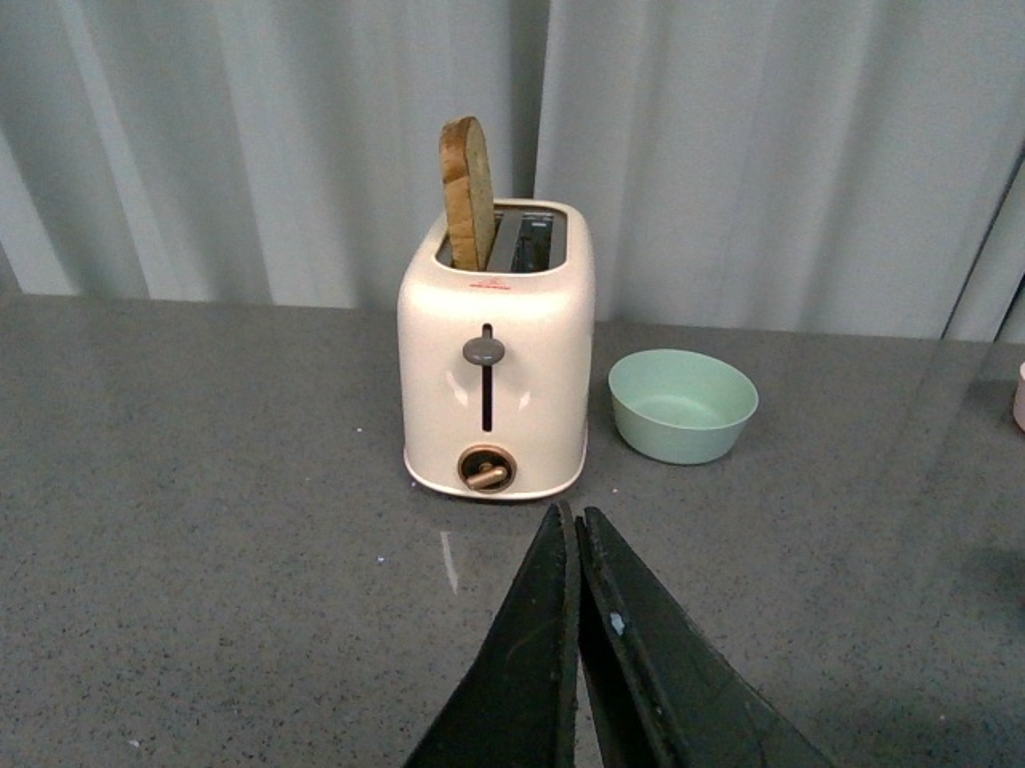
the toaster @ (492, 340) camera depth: 37 centimetres.
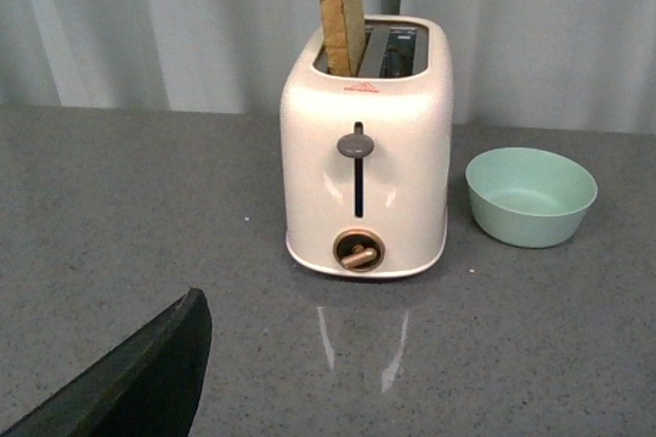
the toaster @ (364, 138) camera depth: 38 centimetres.
